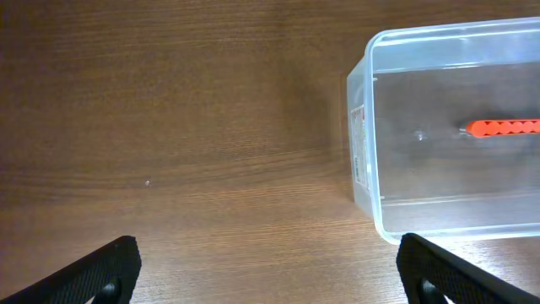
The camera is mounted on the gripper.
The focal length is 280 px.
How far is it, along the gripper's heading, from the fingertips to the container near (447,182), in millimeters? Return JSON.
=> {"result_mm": 213}
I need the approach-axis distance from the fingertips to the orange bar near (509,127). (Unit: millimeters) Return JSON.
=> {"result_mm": 218}
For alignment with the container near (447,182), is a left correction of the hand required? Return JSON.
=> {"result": false}
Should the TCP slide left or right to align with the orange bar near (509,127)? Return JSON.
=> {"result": "right"}
